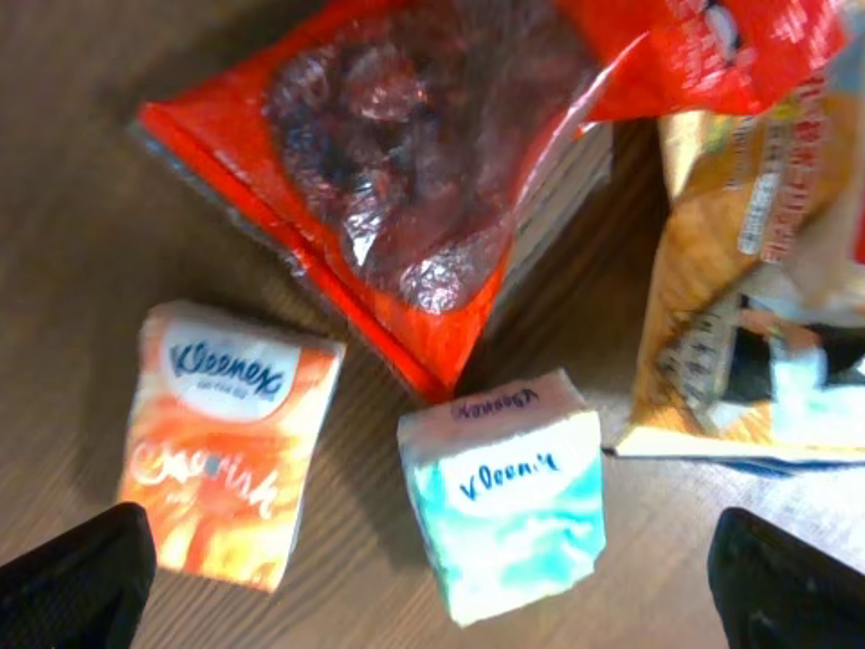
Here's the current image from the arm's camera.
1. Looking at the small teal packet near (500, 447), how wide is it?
0.054 meters.
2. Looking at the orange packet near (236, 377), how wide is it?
0.051 meters.
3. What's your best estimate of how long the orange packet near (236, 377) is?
0.075 meters.
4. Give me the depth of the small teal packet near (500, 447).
0.158 meters.
